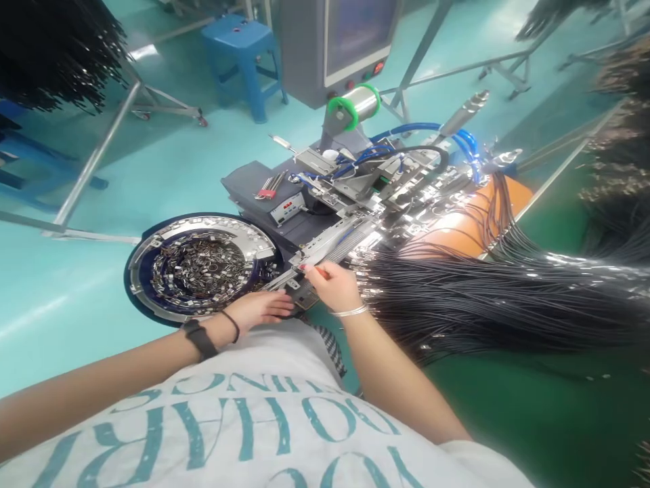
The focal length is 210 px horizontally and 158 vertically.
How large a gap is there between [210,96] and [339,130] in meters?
1.68

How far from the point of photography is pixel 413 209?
1.701ft

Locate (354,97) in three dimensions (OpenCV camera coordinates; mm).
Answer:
(47, -313, 342)

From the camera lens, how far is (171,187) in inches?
60.81

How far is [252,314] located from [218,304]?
134 millimetres

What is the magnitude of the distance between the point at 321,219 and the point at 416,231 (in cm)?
29.1

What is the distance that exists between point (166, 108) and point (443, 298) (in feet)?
6.56

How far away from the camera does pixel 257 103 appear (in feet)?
4.66

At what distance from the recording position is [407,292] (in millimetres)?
432

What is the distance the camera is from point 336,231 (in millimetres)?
485

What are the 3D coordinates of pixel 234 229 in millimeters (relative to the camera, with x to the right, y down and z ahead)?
(-187, -40, 432)

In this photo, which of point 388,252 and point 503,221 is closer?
point 388,252

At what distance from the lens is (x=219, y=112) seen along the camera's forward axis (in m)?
1.44

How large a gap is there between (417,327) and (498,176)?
1.790ft

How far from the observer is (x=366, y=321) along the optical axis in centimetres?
31.6

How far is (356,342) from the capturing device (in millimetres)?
305

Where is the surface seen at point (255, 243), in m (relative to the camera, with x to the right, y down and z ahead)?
(-0.144, -0.002, 0.432)

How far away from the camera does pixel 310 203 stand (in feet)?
2.02

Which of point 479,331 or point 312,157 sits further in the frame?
point 312,157

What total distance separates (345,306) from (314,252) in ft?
0.58
